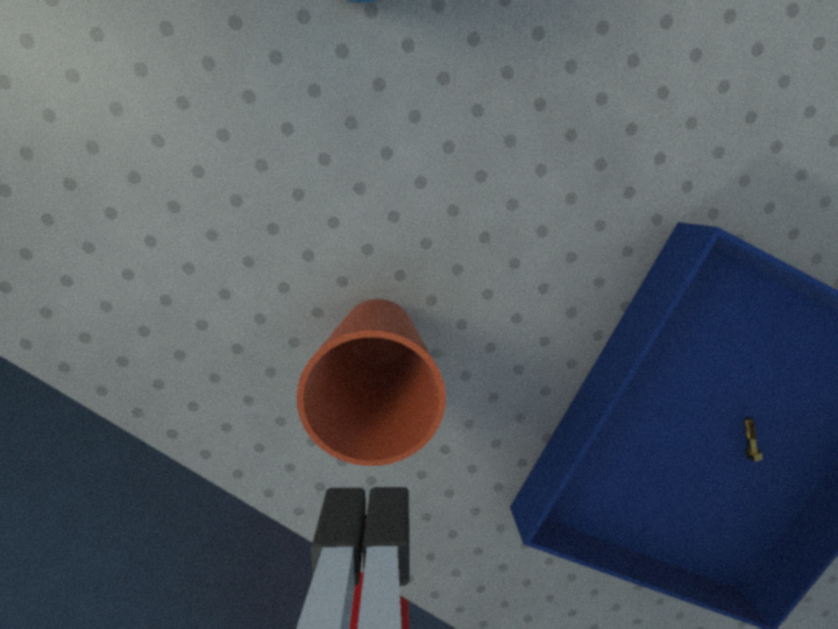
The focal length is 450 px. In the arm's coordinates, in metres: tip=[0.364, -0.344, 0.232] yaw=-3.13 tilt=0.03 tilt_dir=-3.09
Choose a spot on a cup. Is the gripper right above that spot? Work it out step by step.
Cup: pixel (371, 388)
Spot straight below the gripper: (382, 312)
Offset right in the picture ~ -0.006 m
Offset up in the picture ~ -0.039 m
Picture right, in the arm's axes = (cos(yaw), sin(yaw)) = (cos(-3.13), sin(-3.13)) = (-1.000, -0.012)
Picture up, in the arm's axes = (-sin(yaw), cos(yaw)) = (0.012, -1.000)
Move = offset right * picture right + offset up * picture up = -0.006 * (-1.000, -0.012) + (-0.039) * (0.012, -1.000) = (0.006, 0.039) m
Target = tip + move = (0.364, -0.344) + (0.006, 0.039) = (0.370, -0.305) m
Length of the move = sqrt(0.006**2 + 0.039**2) = 0.039 m
Lined up (within 0.02 m)? 0.039 >= 0.02, so no
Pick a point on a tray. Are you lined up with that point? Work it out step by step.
Tray: pixel (689, 439)
Spot straight below the gripper: (382, 312)
Offset right in the picture ~ 0.224 m
Offset up in the picture ~ -0.100 m
Picture right, in the arm's axes = (cos(yaw), sin(yaw)) = (cos(-3.13), sin(-3.13)) = (-1.000, -0.012)
Picture up, in the arm's axes = (-sin(yaw), cos(yaw)) = (0.012, -1.000)
Move = offset right * picture right + offset up * picture up = 0.224 * (-1.000, -0.012) + (-0.100) * (0.012, -1.000) = (-0.225, 0.097) m
Target = tip + move = (0.364, -0.344) + (-0.225, 0.097) = (0.139, -0.247) m
Length of the move = sqrt((-0.225)**2 + 0.097**2) = 0.245 m
Lined up (within 0.02 m)? 0.245 >= 0.02, so no
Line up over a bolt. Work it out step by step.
Bolt: pixel (752, 444)
Spot straight below the gripper: (382, 312)
Offset right in the picture ~ 0.267 m
Offset up in the picture ~ -0.100 m
Picture right, in the arm's axes = (cos(yaw), sin(yaw)) = (cos(-3.13), sin(-3.13)) = (-1.000, -0.012)
Picture up, in the arm's axes = (-sin(yaw), cos(yaw)) = (0.012, -1.000)
Move = offset right * picture right + offset up * picture up = 0.267 * (-1.000, -0.012) + (-0.100) * (0.012, -1.000) = (-0.268, 0.097) m
Target = tip + move = (0.364, -0.344) + (-0.268, 0.097) = (0.096, -0.247) m
Length of the move = sqrt((-0.268)**2 + 0.097**2) = 0.285 m
Lined up to begin with (within 0.02 m)? 0.285 >= 0.02, so no
